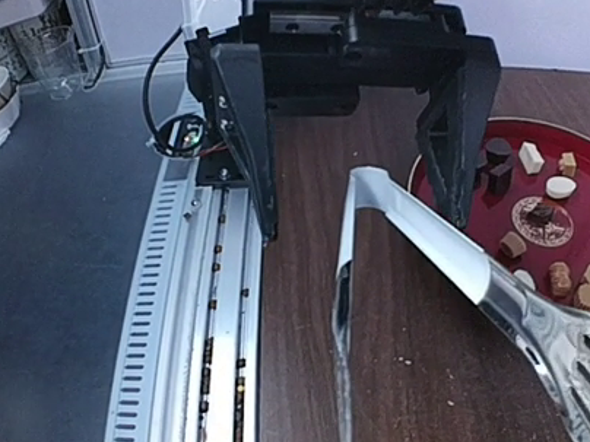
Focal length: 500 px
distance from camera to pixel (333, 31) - 202mm
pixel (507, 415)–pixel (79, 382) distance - 367mm
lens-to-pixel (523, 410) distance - 355mm
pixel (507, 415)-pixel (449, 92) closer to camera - pixel (449, 92)
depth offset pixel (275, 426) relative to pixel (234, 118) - 177mm
